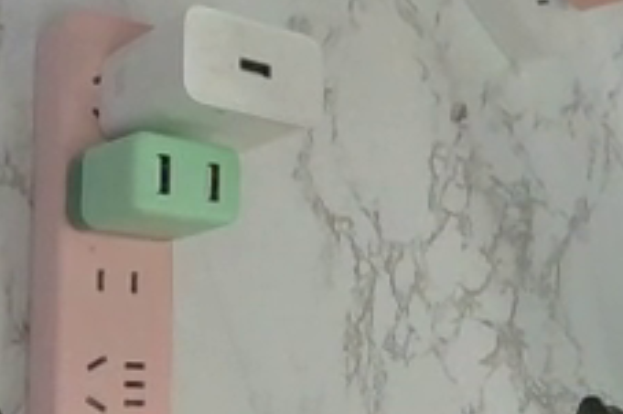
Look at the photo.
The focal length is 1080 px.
[request] quick one: does the pink power strip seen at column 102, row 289 move right or left to get to the white adapter?
[reply] Right
[request] left or right: which way must the green plug shift to be centred horizontally in the frame?
[reply] Right
[request] Suppose the fingers open to 20 mm. Is the white adapter narrow enough to slip between them?
[reply] Nope
[request] For the green plug to reach the white adapter, which vertical direction in the image does it need to move?
[reply] Up
[request] Image-space vertical direction needed to move the white adapter onto the pink power strip: up or down?
[reply] Down
